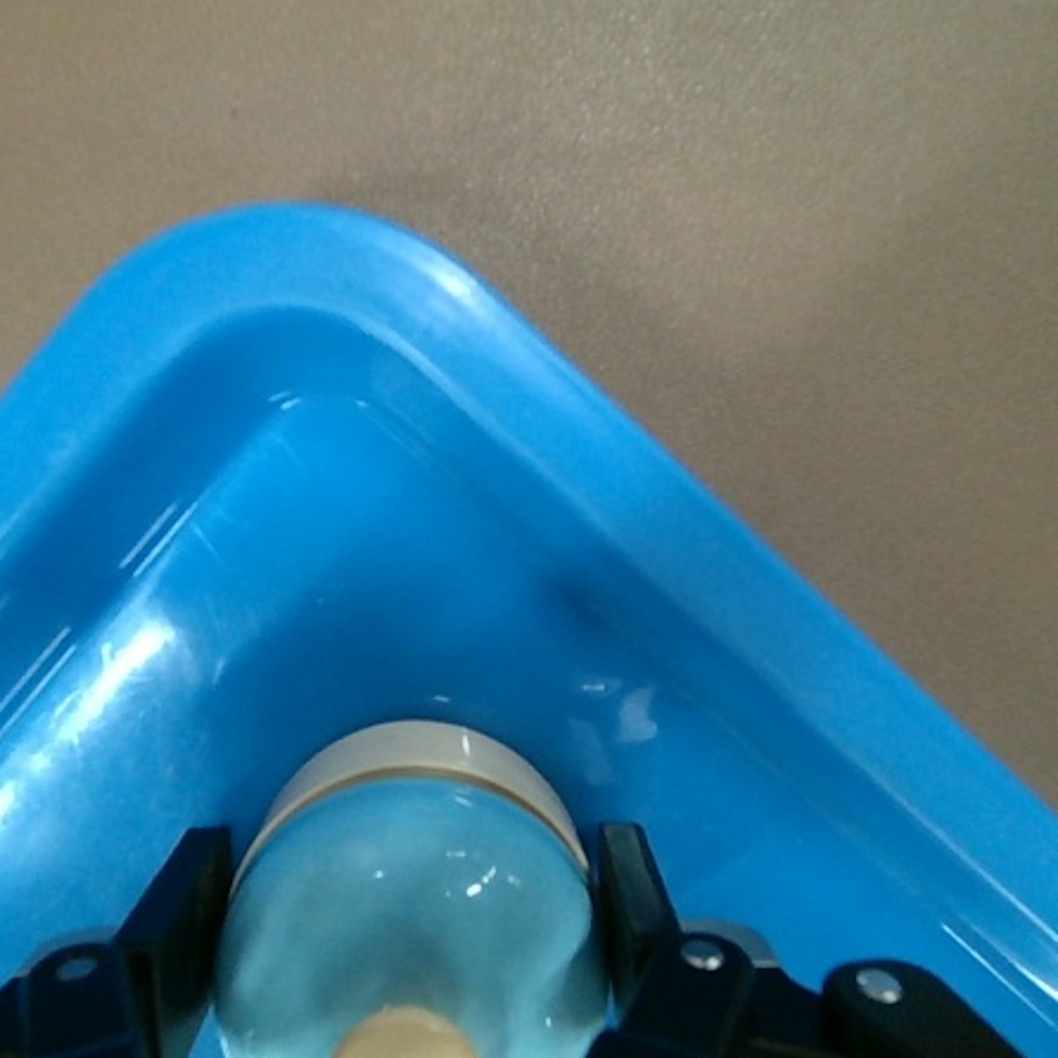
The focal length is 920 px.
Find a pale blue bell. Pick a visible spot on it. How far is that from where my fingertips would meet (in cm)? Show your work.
Where the fingertips would meet: pixel (412, 862), depth ~ 16.4 cm
Pale blue bell: pixel (421, 928), depth ~ 12.0 cm
Ahead = object depth - fingertip depth = 12.0 - 16.4 = -4.4 cm
Right of the fingertips ~ 0.4 cm
Down from the fingertips ~ -0.7 cm
Straight-line distance = sqrt(ahead**2 + right**2 + down**2) = sqrt((-4.4)**2 + 0.4**2 + (-0.7)**2) = 4.5 cm
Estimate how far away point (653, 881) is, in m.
0.13
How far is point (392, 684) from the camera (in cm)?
14.8
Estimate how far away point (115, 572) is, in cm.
13.6
